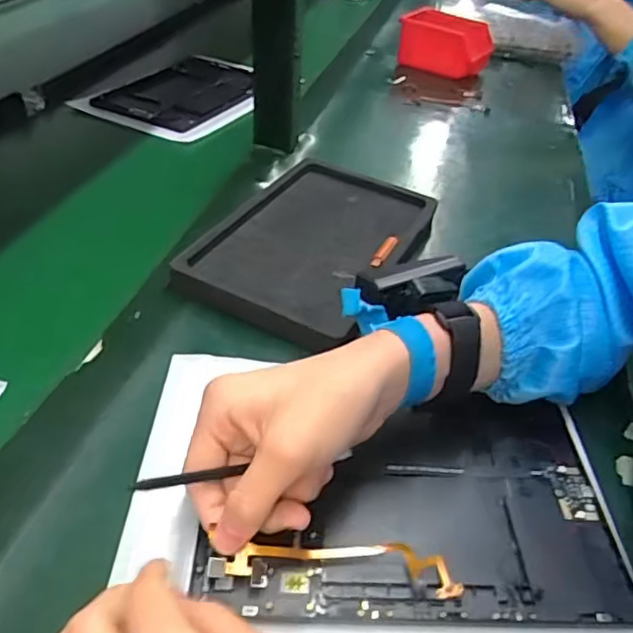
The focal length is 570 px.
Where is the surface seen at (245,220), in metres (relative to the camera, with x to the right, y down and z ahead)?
(-0.066, -0.089, 0.528)

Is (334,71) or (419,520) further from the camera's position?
(334,71)

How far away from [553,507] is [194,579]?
0.213 metres

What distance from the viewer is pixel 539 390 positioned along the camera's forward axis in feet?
1.176

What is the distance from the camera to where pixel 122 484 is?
1.091ft

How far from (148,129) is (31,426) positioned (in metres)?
0.473

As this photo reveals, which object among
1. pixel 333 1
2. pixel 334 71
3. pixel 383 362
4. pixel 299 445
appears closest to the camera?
pixel 299 445

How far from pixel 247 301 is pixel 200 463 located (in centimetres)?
15.9

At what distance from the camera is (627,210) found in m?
0.394

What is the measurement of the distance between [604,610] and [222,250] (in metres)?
0.366

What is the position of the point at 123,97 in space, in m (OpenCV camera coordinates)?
(-0.258, -0.292, 0.764)

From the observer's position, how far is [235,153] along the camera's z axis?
0.722 m

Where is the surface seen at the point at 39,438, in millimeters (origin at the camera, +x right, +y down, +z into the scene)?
(-169, 74, 347)

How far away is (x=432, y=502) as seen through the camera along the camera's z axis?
34.5 centimetres

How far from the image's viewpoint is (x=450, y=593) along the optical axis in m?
0.298

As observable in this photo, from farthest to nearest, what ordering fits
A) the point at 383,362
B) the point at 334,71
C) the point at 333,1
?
the point at 333,1 > the point at 334,71 > the point at 383,362

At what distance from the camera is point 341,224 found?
1.816 ft

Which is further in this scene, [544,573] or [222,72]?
[222,72]

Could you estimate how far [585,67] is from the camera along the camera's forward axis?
108.1cm

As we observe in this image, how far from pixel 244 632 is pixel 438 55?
883mm

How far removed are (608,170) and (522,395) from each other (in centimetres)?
78.7

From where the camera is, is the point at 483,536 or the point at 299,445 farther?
the point at 483,536

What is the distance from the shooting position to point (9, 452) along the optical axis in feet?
1.107
